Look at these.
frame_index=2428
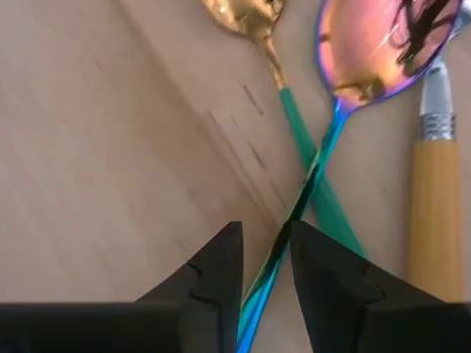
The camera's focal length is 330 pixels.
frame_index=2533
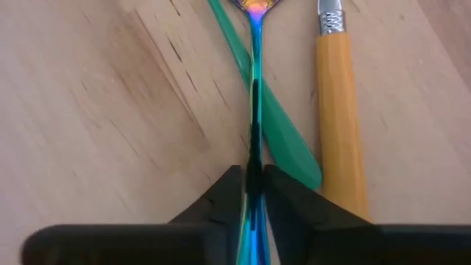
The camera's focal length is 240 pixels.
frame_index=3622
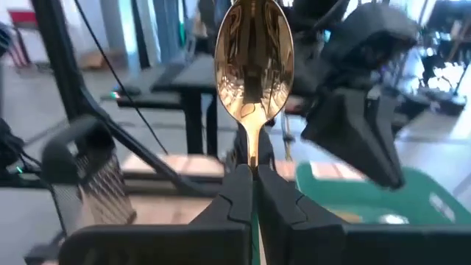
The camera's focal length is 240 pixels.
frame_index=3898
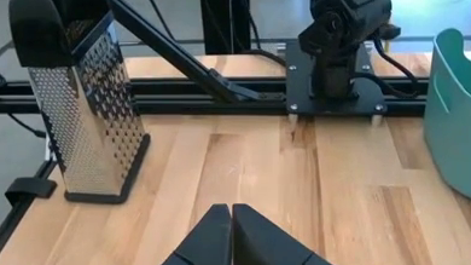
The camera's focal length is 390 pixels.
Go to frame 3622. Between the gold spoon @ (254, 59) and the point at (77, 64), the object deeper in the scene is the point at (77, 64).
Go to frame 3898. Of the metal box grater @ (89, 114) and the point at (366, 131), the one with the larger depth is the point at (366, 131).
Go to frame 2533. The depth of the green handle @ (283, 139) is 0.090 meters.
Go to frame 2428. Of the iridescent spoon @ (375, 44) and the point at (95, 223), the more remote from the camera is the point at (95, 223).
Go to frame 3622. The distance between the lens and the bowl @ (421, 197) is 0.486 meters.
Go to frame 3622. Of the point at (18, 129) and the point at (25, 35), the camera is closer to the point at (18, 129).
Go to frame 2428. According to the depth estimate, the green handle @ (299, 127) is 0.122 meters from the camera.
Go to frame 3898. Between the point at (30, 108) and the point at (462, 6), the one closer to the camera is the point at (30, 108).
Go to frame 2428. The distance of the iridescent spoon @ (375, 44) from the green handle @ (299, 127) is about 0.038 meters.
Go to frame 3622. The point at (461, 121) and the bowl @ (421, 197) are 3.678 meters apart.
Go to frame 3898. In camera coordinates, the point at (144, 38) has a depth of 0.501 meters.
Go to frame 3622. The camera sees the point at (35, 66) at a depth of 4.896 meters.
